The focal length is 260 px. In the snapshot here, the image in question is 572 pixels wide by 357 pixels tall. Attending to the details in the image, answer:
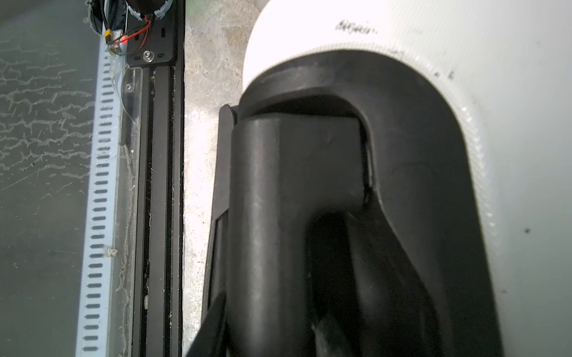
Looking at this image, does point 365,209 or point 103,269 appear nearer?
point 365,209

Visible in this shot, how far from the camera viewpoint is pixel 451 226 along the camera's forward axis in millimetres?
80

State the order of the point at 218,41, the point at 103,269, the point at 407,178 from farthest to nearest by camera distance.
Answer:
the point at 218,41 > the point at 103,269 > the point at 407,178

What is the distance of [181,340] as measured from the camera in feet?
1.013

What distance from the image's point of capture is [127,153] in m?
0.330

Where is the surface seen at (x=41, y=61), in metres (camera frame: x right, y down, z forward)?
(-0.371, -0.165, 0.345)

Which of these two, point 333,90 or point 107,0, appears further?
point 107,0

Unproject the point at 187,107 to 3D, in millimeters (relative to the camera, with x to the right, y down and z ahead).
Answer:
(-138, -93, 341)

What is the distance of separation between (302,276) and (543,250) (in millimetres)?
70

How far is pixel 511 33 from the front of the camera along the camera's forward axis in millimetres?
85

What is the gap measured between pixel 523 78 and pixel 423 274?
0.063 metres

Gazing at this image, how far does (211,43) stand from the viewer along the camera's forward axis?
35.2 centimetres

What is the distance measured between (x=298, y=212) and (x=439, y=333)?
4.9 cm

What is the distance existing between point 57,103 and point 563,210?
0.497 meters

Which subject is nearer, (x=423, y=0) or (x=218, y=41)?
(x=423, y=0)

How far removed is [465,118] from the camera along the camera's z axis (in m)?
0.082

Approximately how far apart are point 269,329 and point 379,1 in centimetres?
10.3

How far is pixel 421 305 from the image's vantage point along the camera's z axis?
8.0 centimetres

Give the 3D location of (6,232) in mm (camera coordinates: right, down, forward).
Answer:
(-373, 68, 312)

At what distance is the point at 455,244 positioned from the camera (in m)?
0.080

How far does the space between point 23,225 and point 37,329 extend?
12.4 cm

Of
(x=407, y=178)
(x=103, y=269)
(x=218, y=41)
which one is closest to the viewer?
(x=407, y=178)

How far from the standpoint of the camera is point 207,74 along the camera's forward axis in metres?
0.347
